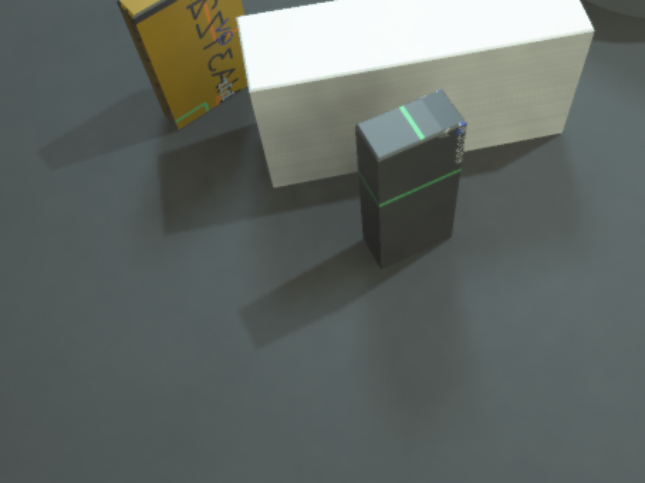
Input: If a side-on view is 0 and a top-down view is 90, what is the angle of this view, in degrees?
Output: 61
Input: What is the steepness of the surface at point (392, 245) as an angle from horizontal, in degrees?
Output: 90
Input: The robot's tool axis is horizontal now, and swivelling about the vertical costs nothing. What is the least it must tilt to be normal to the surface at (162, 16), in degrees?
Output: 0
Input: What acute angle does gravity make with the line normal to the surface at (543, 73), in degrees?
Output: 90
